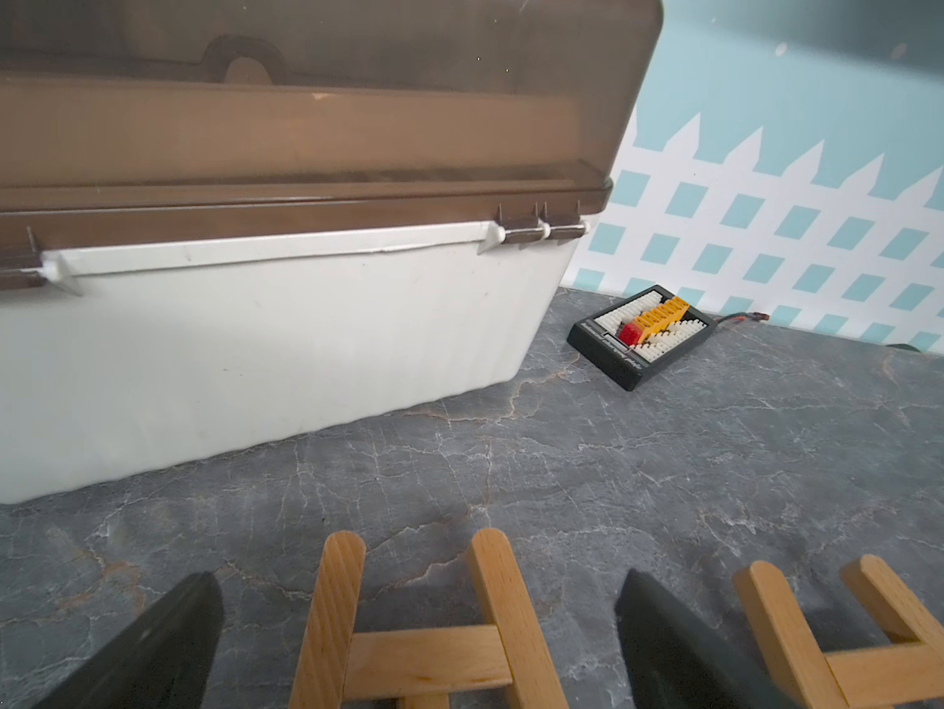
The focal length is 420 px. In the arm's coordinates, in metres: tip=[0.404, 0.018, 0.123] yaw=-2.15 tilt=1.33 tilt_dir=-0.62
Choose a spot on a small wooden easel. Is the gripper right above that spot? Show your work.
Small wooden easel: at (407, 665)
Where the gripper would land: (379, 698)
Offset right in the picture ≈ 0.010 m
Offset up in the picture ≈ 0.010 m
Picture right, in the arm's axes = (cos(yaw), sin(yaw)) = (cos(-2.15), sin(-2.15)) = (-0.547, -0.837)
Picture up, in the arm's axes = (-sin(yaw), cos(yaw)) = (0.837, -0.547)
Move = offset right × picture right + offset up × picture up = 0.010 × (-0.547, -0.837) + 0.010 × (0.837, -0.547) = (0.003, -0.014) m
New position = tip + move = (0.404, 0.018) + (0.003, -0.014) = (0.407, 0.004) m
Distance to move = √(0.003² + (-0.014)²) = 0.014 m
Lined up (within 0.02 m)? 0.014 < 0.02, so yes
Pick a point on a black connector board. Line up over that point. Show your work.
Black connector board: at (619, 359)
Where the gripper would land: (379, 698)
Offset right in the picture ≈ 0.177 m
Offset up in the picture ≈ 0.211 m
Picture right, in the arm's axes = (cos(yaw), sin(yaw)) = (cos(-2.15), sin(-2.15)) = (-0.547, -0.837)
Picture up, in the arm's axes = (-sin(yaw), cos(yaw)) = (0.837, -0.547)
Move = offset right × picture right + offset up × picture up = 0.177 × (-0.547, -0.837) + 0.211 × (0.837, -0.547) = (0.080, -0.264) m
New position = tip + move = (0.404, 0.018) + (0.080, -0.264) = (0.484, -0.246) m
Distance to move = √(0.080² + (-0.264)²) = 0.276 m
Lined up before moving (within 0.02 m)? 0.276 ≥ 0.02, so no
